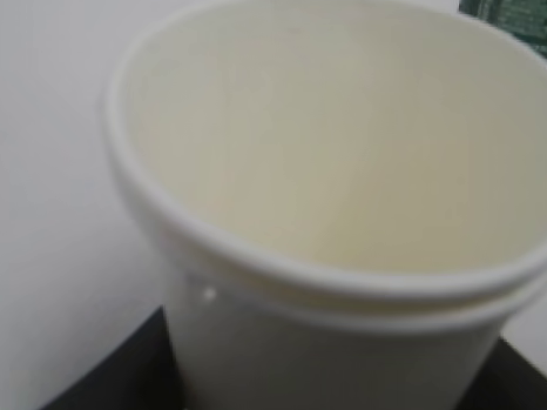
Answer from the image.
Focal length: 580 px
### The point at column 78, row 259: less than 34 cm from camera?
Yes

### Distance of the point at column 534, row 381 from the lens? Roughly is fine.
9 cm

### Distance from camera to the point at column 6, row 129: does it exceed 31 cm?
No

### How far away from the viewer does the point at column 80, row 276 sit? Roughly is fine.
15 cm

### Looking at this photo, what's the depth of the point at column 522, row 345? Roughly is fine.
14 cm

